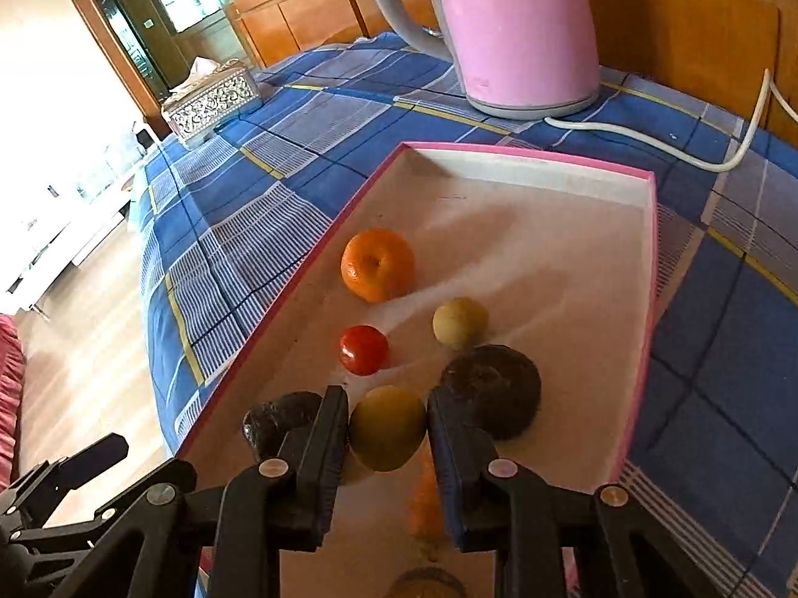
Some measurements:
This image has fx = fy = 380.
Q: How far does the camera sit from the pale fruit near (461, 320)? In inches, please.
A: 6.8 inches
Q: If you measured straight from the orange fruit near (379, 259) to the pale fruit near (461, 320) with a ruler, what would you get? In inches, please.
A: 2.2 inches
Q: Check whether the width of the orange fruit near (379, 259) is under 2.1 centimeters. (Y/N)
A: N
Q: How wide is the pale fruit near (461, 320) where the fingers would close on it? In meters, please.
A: 0.025 meters
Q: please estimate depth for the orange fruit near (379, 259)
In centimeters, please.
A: 19.9 centimeters
